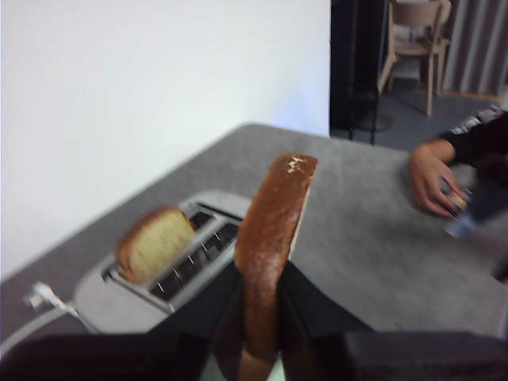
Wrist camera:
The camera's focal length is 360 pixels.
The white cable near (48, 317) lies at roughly 605 mm from the camera.
